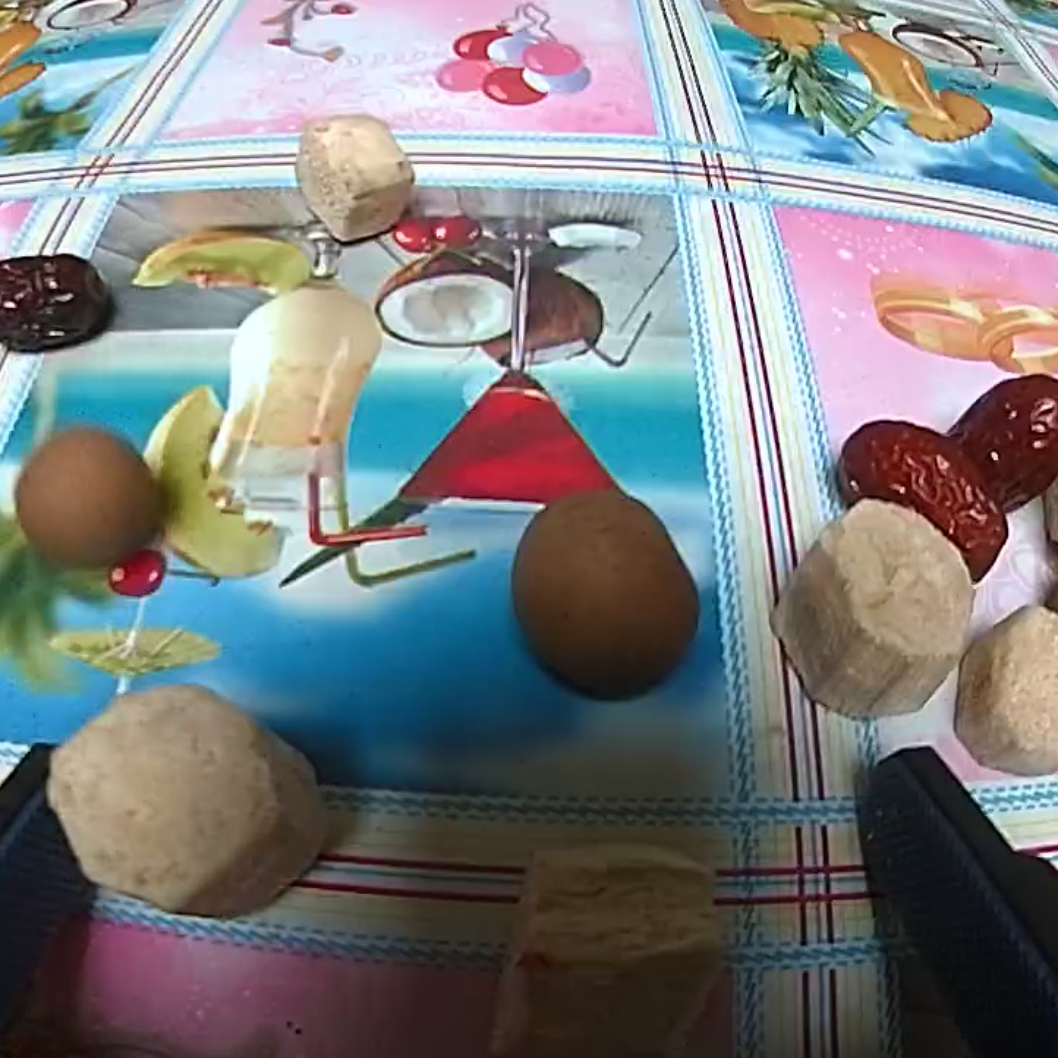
Which side of the brown ball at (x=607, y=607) needs a block so the beige fruit chunk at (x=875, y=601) can't slide sideways into it, left or right, from the camera's view?
right
Printed on a clear overhead transparency and flipped over, which side of the brown ball would the beige fruit chunk show up on, left or right?
left
